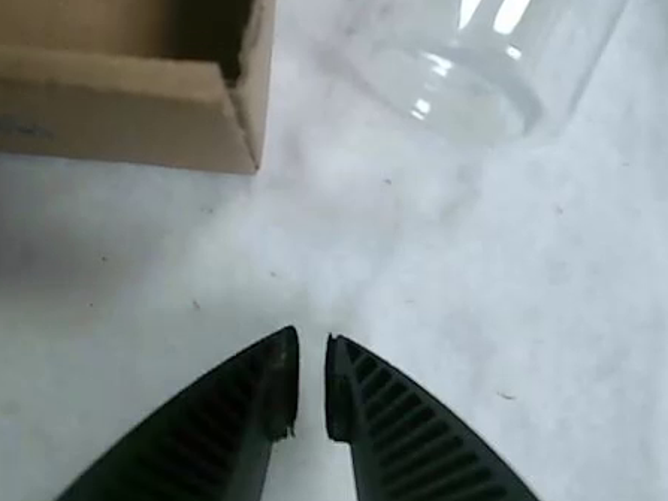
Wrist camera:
Query: What's the z-distance of point (619, 462) from the camera? I need it in cm. No need to be exact.
Result: Depth: 15 cm.
Query: Is the gap between the camera and point (550, 286) smaller than 30 cm? (Y/N)
Result: Y
Query: camera distance: point (583, 461) less than point (120, 93)? (Y/N)
Result: N
Query: Depth estimate for point (567, 269), please. I need it in cm. No need to be exact.
Result: Looks like 16 cm.
Query: Distance of point (410, 54) from the lens? I need it in cm. No need to be exact.
Result: 16 cm.
Query: Tell me how far it is between point (550, 286) and point (307, 246). I need it in cm. No need to be exact.
Result: Around 6 cm.
